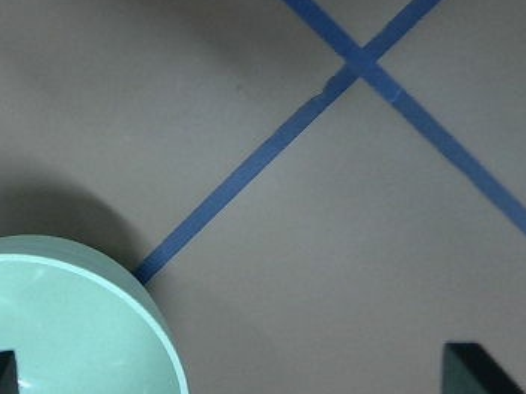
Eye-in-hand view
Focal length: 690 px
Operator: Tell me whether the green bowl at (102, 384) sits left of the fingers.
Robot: Yes.
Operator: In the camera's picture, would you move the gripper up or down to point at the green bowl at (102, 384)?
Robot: Down.
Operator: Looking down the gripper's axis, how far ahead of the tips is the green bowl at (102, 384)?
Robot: 17.8 centimeters.
